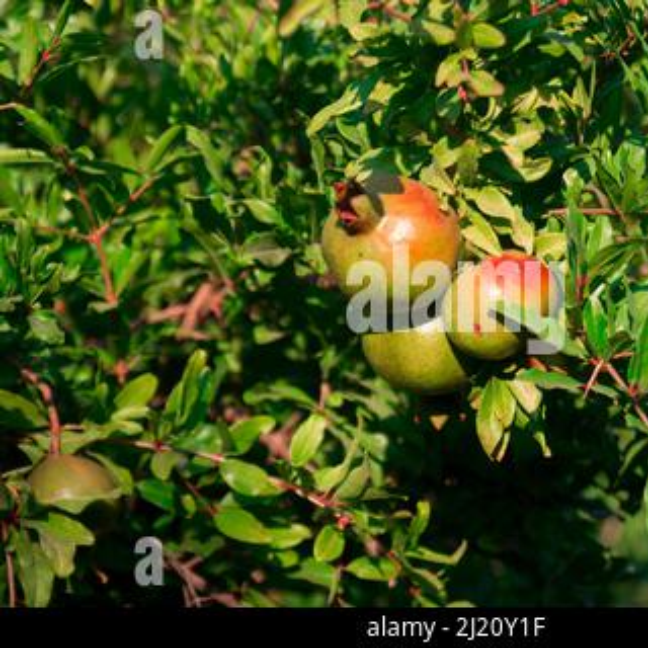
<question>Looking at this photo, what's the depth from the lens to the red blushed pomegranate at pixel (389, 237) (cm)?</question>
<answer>87.7 cm.</answer>
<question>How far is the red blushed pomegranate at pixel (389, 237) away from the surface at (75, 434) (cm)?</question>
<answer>26.6 cm.</answer>
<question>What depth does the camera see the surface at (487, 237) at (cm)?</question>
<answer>89.7 cm.</answer>
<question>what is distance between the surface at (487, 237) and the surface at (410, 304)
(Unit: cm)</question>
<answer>5.3 cm.</answer>
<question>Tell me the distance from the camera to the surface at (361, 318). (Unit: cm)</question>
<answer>92.9 cm.</answer>
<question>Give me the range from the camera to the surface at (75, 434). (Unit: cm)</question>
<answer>102.5 cm.</answer>
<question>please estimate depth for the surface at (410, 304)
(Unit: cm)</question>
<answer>89.8 cm.</answer>
